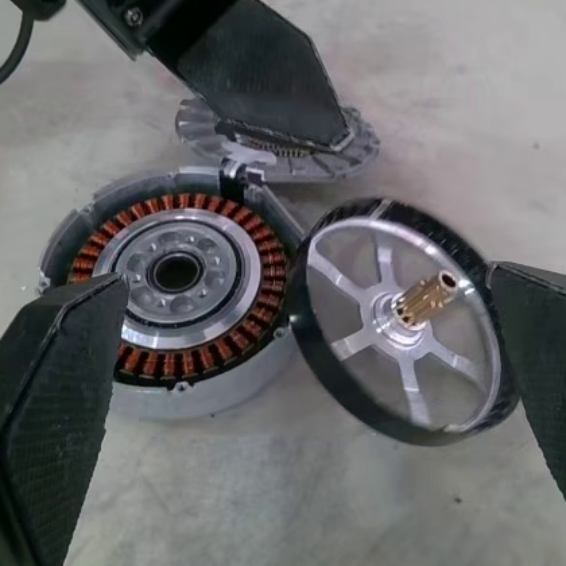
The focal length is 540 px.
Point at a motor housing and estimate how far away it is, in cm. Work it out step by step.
Location: (175, 280)
Endpoints: (115, 182), (263, 388)
Apparent span = √((263 - 115)² + (388 - 182)²) = 254 px
Physical span ≈ 10.0 cm
Depth = focal length × physical span / apparent span = 540 × 10.0 / 254 = 21.3 cm
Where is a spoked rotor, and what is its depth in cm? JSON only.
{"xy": [403, 322], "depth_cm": 18.0}
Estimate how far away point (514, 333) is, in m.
0.092
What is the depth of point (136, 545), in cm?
16.5
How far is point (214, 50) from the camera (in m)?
0.150
